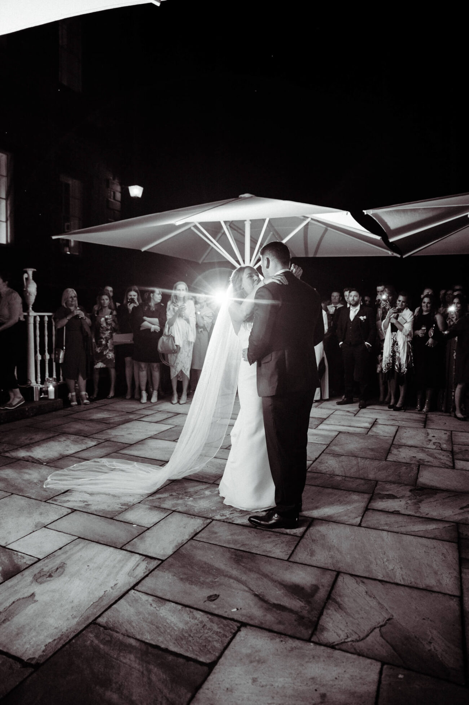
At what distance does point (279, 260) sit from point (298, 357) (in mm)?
643

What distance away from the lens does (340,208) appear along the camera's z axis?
11133 millimetres

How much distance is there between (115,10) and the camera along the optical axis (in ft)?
35.4

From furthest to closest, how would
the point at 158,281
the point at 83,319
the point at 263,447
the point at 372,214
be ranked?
the point at 158,281, the point at 83,319, the point at 372,214, the point at 263,447

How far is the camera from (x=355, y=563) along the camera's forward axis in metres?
2.37

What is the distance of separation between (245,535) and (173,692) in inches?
45.9

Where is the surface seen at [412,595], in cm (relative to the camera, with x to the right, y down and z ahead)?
(84, 115, 210)

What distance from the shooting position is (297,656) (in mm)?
1700

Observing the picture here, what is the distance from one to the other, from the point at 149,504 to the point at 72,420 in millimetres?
2834

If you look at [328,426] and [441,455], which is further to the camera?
[328,426]

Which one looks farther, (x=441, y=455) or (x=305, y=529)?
(x=441, y=455)

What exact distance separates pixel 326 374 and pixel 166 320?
8.66ft

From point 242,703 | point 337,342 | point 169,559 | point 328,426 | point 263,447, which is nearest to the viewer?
point 242,703

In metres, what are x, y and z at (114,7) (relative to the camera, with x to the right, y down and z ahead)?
(-0.38, -1.10, 1.42)

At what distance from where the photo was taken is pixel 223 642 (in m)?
1.77

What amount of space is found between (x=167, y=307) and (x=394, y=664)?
5637 mm

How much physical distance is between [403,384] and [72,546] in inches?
201

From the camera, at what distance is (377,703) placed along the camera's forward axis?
4.88 ft

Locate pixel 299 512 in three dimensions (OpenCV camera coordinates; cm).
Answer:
(41, 101, 281)

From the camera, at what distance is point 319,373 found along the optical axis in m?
6.94

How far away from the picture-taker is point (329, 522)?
112 inches

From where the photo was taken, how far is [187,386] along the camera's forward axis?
22.2 ft

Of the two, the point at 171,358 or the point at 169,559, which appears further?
the point at 171,358
